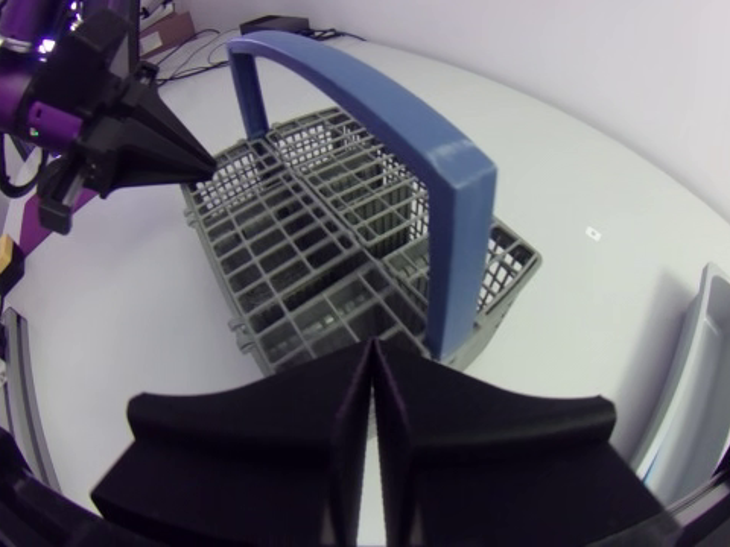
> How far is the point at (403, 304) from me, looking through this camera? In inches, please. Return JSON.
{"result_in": 6.4}
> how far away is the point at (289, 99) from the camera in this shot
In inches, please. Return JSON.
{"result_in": 21.5}
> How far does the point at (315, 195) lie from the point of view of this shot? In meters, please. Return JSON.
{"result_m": 0.209}
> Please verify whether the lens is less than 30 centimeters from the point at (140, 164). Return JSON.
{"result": true}
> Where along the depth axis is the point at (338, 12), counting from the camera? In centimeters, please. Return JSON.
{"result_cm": 74.1}
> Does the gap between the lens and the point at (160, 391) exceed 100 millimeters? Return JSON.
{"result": true}
